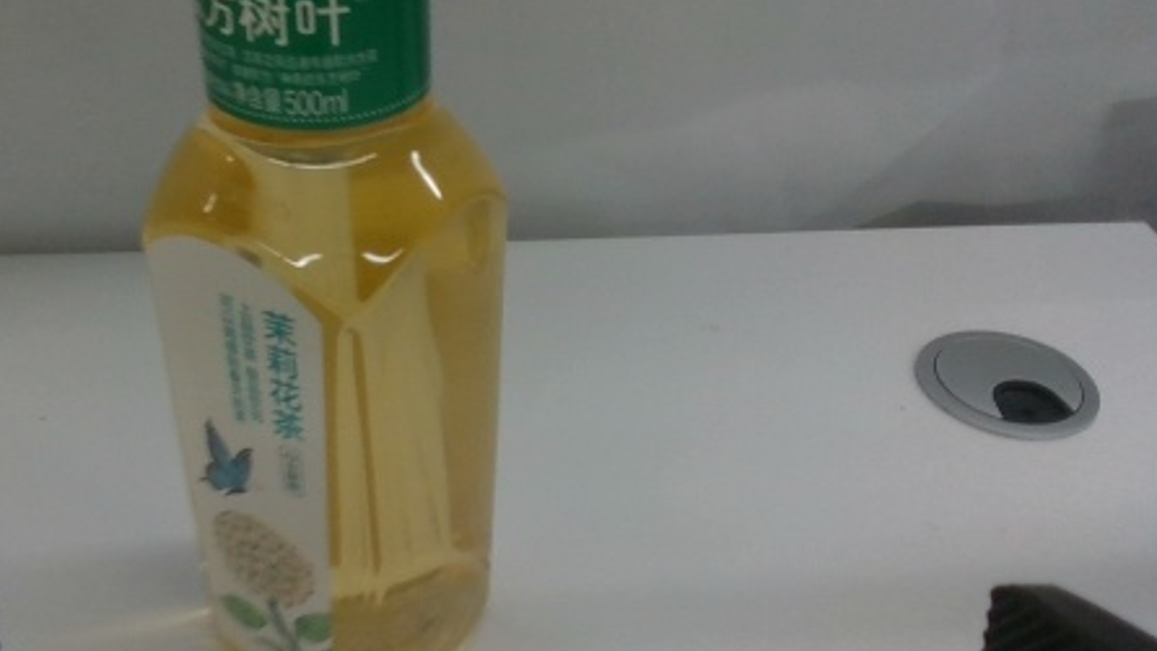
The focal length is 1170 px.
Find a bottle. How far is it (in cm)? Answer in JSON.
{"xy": [328, 369], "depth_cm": 20.7}
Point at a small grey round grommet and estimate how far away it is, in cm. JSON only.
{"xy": [1007, 387], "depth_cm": 37.4}
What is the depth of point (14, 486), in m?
0.349
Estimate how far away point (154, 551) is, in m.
0.326
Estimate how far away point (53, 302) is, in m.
0.432
